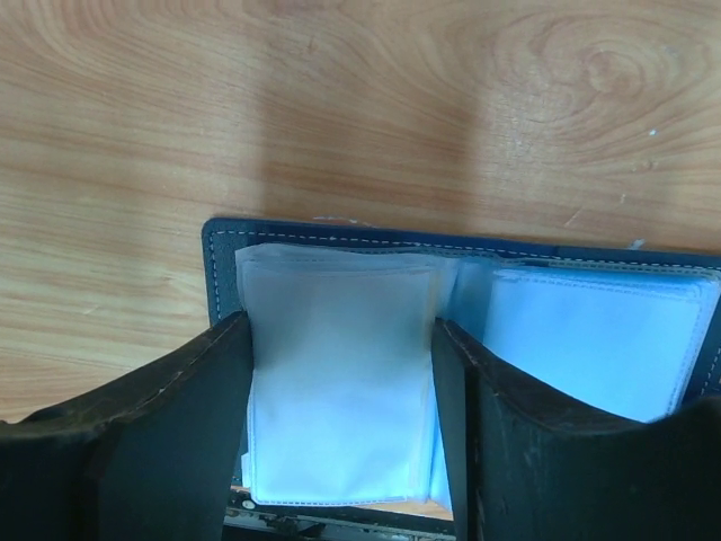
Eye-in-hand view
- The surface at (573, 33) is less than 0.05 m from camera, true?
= Nope
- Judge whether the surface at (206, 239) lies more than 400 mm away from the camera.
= Nope
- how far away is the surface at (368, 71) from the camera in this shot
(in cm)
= 12.2
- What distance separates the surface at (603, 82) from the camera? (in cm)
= 11.9
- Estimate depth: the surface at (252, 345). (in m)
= 0.145
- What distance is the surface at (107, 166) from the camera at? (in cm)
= 13.7
